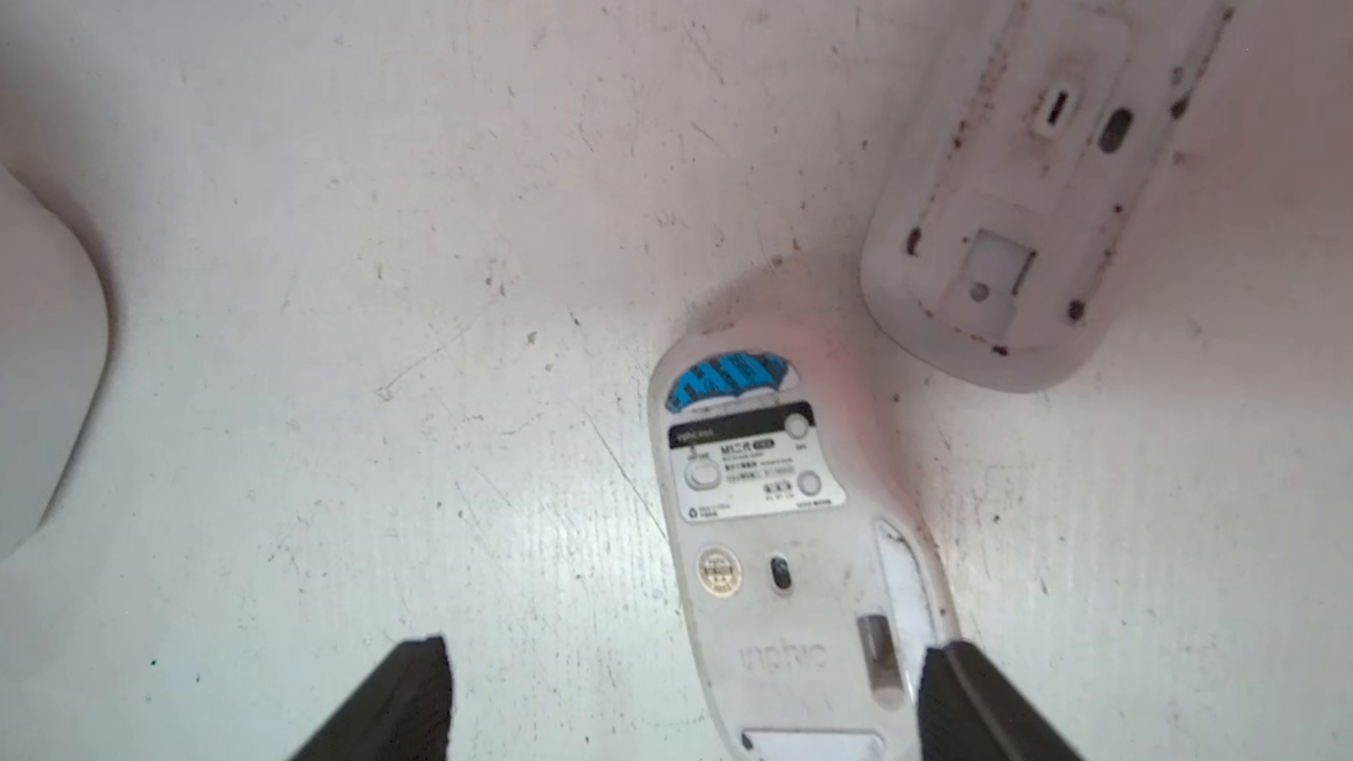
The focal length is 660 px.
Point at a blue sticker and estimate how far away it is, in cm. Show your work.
Location: (726, 374)
Endpoints: (671, 390), (786, 362)
Apparent span = sqrt((786 - 671)**2 + (390 - 362)**2) = 118 px
True span ~ 2.9 cm
Distance from the camera = focal length * true span / apparent span = 660 * 2.9 / 118 = 16.2 cm
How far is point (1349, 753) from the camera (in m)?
0.157
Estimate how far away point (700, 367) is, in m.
0.158
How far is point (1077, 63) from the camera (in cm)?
13.2
